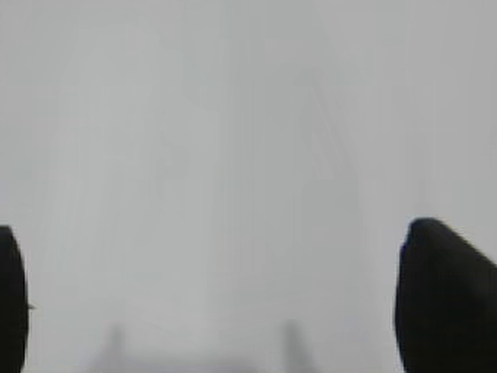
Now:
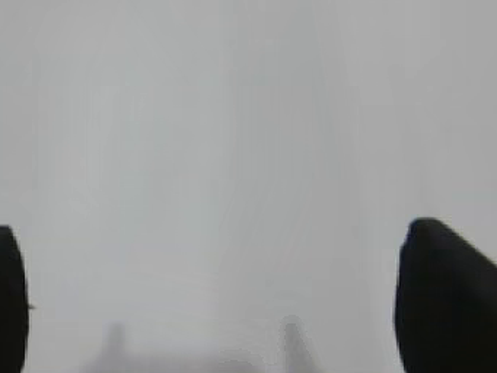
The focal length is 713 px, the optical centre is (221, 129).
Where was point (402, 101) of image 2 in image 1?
[402, 101]
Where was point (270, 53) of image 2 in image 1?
[270, 53]
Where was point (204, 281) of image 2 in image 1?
[204, 281]
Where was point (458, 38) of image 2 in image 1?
[457, 39]
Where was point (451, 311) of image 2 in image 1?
on the gripper
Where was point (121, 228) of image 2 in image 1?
[122, 227]
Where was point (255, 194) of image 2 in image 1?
[255, 194]
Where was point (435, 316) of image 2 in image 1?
on the gripper
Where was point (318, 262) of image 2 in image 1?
[317, 262]
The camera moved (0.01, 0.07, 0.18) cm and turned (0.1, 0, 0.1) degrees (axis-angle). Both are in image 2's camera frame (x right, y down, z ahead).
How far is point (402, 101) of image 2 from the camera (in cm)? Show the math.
In image 1: (402, 101)
Lens distortion: small
With the camera's turn undone = (402, 101) rotated by (-0.1, 0, -0.1) degrees = (402, 102)
Shift in y = 102 - 101 = 1 px, too small to triangulate
Depth ≈ 36.9 cm
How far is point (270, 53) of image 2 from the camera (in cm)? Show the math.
In image 1: (270, 53)
Lens distortion: small
With the camera's turn undone = (270, 53) rotated by (-0.1, 0, -0.1) degrees = (270, 54)
Shift in y = 54 - 53 = 1 px, too small to triangulate
Depth ≈ 38.9 cm
